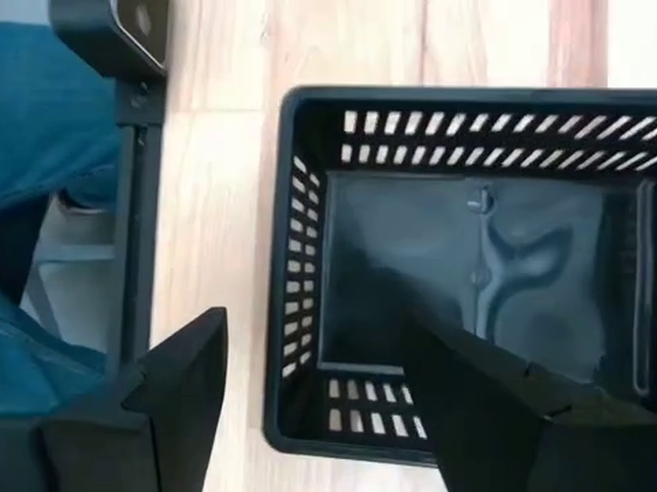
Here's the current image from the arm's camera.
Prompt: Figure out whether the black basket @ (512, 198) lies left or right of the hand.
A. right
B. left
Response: A. right

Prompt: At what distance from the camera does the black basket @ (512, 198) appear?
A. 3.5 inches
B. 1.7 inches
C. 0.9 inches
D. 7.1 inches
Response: D. 7.1 inches

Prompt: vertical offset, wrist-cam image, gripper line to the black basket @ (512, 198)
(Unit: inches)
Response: 0.4 inches up.

